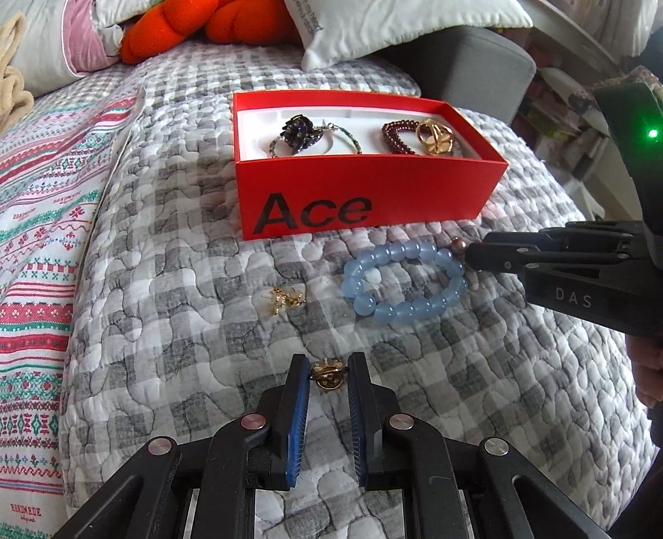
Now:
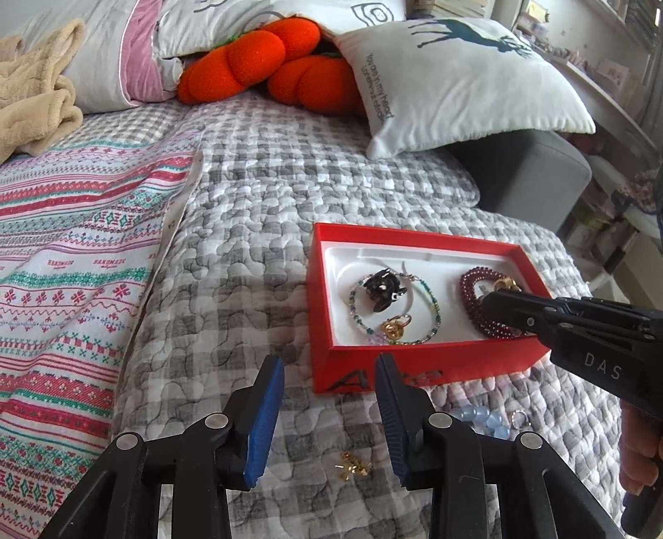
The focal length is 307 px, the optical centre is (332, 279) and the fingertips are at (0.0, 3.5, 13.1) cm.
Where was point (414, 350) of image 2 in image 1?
[326, 161]
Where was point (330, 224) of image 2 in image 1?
[245, 93]
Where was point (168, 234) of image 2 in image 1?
[116, 157]
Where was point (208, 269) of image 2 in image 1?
[148, 167]
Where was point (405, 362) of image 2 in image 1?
[320, 181]
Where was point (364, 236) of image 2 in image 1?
[280, 100]
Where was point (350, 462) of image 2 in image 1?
[280, 295]
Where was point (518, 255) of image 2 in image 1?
[449, 112]
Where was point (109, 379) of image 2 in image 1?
[69, 294]
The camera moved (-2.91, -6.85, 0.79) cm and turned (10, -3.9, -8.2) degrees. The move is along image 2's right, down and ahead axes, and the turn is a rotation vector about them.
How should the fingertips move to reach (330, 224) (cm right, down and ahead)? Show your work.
Same point in image 1: (245, 93)
Lens distortion: too large to triangulate
Depth by eye: about 19.8 cm
Right of the camera = (x - centre x) * depth / focal length = (330 - 332) * 19.8 / 307 = -0.1 cm
Down from the camera = (y - centre y) * depth / focal length = (224 - 279) * 19.8 / 307 = -3.5 cm
Offset = (right, down, depth) - fingertips = (-0.1, -3.5, 19.8) - (0.0, 3.5, 13.1) = (-0.1, -7.0, 6.7) cm
Would closing now pinch that exact spot? no
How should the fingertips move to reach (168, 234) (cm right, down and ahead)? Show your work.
Same point in image 1: (116, 157)
Lens distortion: too large to triangulate
Depth by eye: about 28.0 cm
Right of the camera: about -16.8 cm
Down from the camera: about -4.6 cm
Offset = (right, down, depth) - fingertips = (-16.8, -4.6, 28.0) - (0.0, 3.5, 13.1) = (-16.8, -8.1, 14.9) cm
Would closing now pinch that exact spot? no
